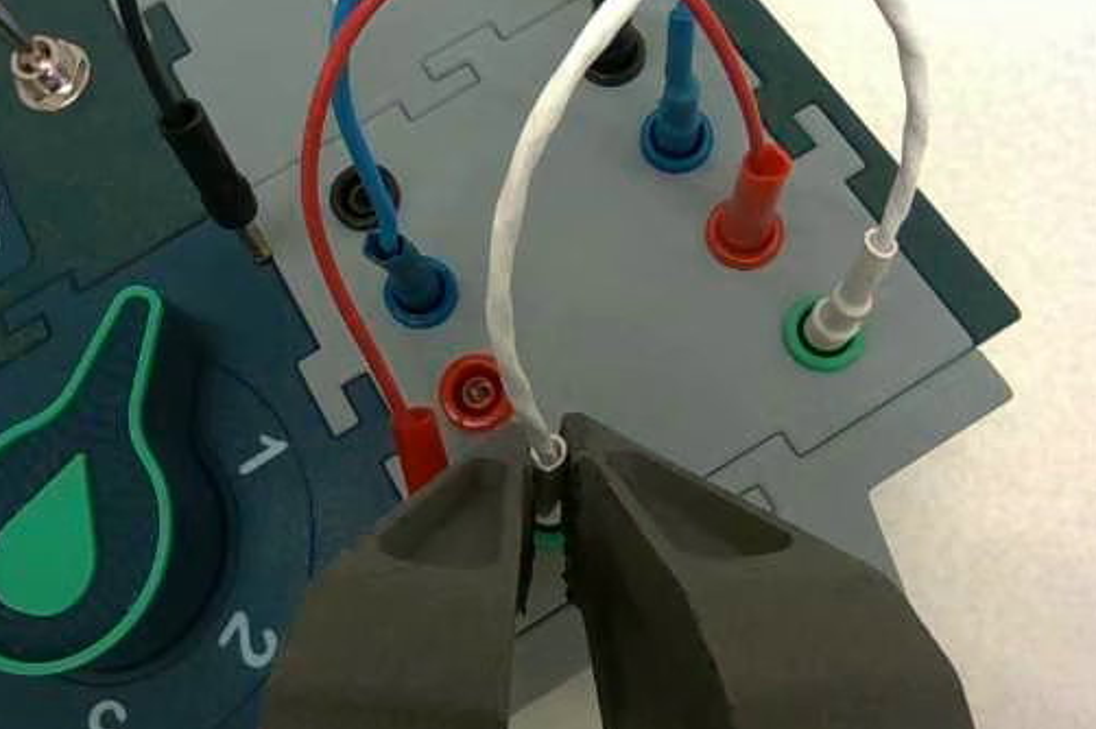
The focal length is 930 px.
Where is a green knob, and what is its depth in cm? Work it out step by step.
Location: (64, 511)
Edges: (10, 428), (202, 597)
Size in pixels = √((202 - 10)² + (597 - 428)²) = 256 px
Physical size ≈ 4.2 cm
Distance = focal length · physical size / size in pixels = 930 · 4.2 / 256 = 15.3 cm
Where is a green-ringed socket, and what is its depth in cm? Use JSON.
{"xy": [822, 335], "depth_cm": 15.2}
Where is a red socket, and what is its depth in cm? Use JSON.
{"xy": [479, 396], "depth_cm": 15.9}
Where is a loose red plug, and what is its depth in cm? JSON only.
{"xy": [420, 441], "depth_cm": 15.2}
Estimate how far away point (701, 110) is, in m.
0.17
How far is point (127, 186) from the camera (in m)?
0.19
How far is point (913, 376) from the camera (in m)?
0.15
